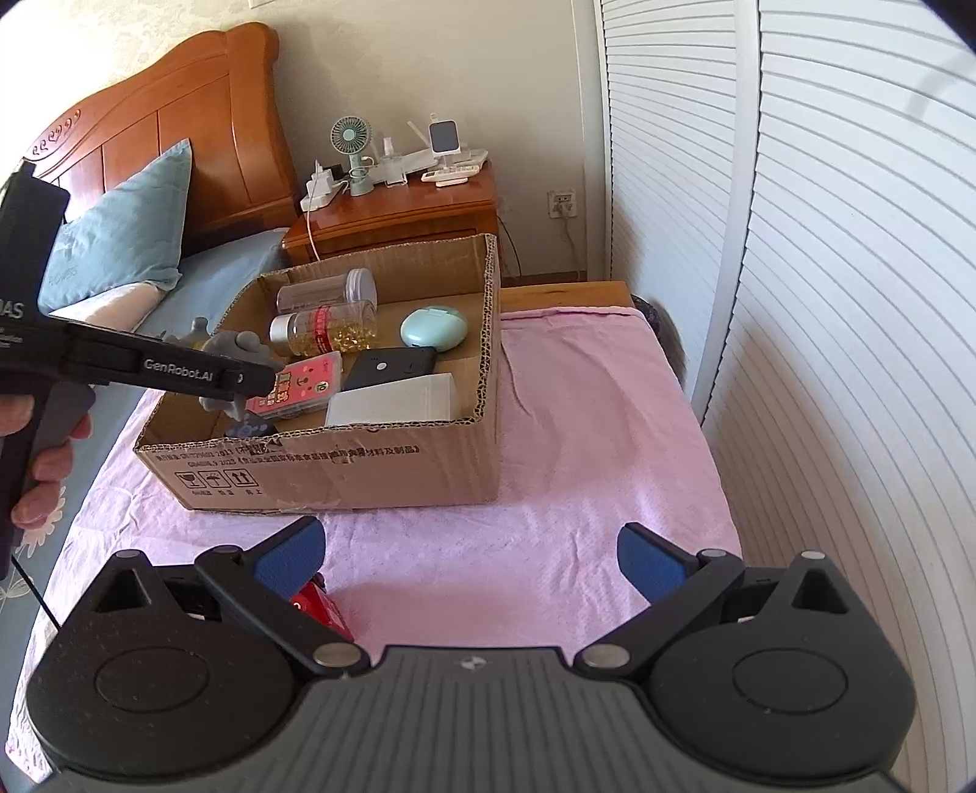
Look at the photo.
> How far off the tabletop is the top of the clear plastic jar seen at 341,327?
It reaches 5.7 centimetres.
